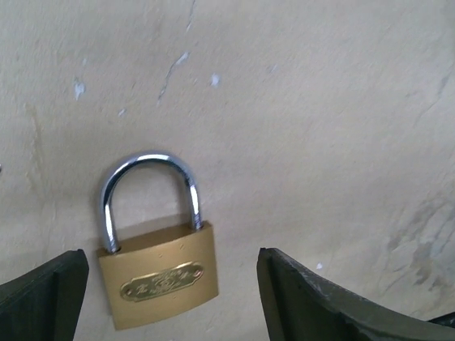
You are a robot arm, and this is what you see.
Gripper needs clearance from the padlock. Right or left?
right
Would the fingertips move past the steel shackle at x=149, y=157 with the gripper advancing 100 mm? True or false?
true
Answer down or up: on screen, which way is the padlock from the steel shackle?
down
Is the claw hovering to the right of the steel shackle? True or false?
true
